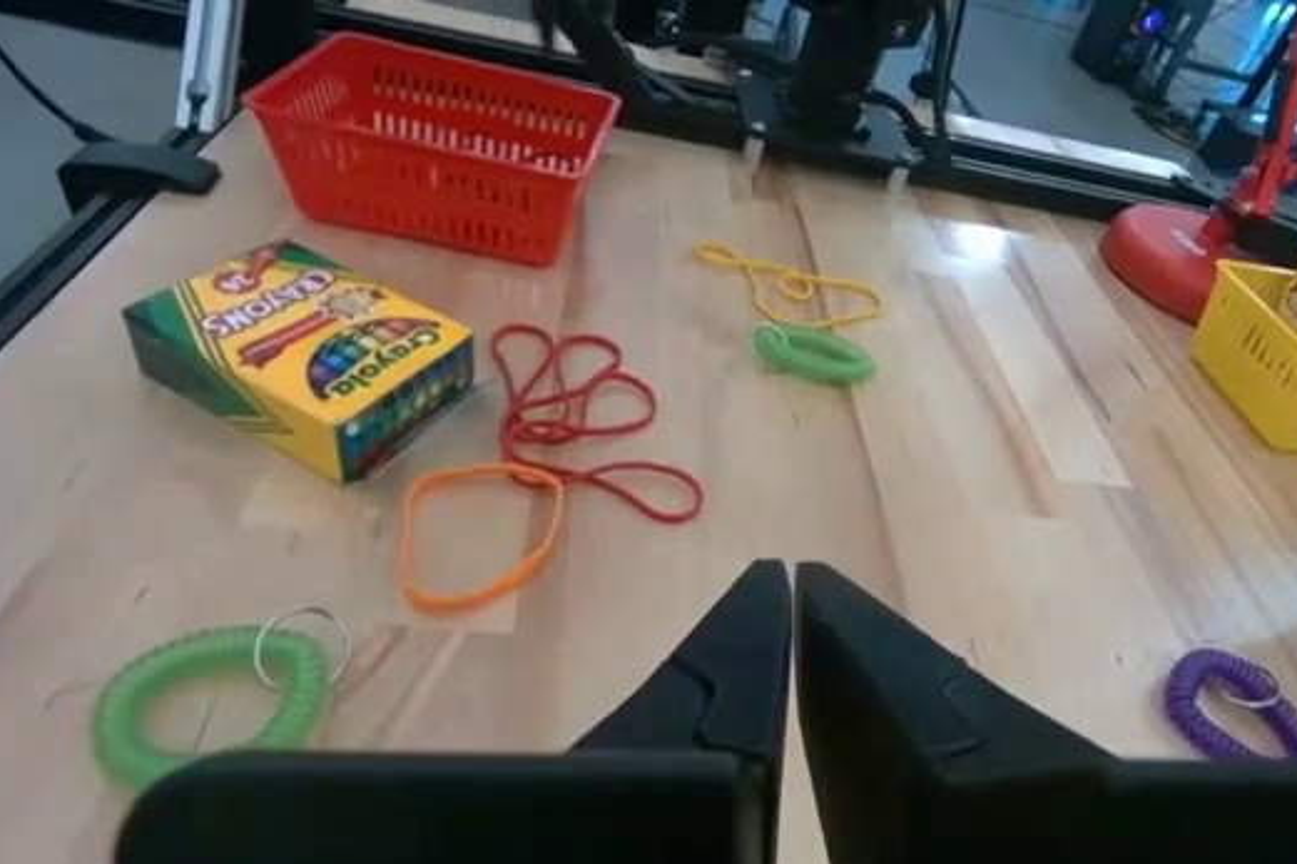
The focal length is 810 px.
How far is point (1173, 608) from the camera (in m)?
0.33
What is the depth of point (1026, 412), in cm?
40.7
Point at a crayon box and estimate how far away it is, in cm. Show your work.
Location: (280, 339)
Edge pixels: (170, 287), (432, 419)
Size in pixels = sqrt((432 - 170)**2 + (419 - 287)**2) = 293 px
True size ~ 10.4 cm
Distance from the camera = focal length * true size / size in pixels = 810 * 10.4 / 293 = 28.8 cm
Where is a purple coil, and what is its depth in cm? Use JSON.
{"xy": [1206, 663], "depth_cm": 29.5}
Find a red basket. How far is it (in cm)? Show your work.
Location: (436, 148)
Edge pixels: (246, 106), (583, 183)
Size in pixels = sqrt((583 - 246)**2 + (183 - 106)**2) = 346 px
True size ~ 14.8 cm
Distance from the camera = focal length * true size / size in pixels = 810 * 14.8 / 346 = 34.6 cm
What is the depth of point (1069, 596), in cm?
31.7
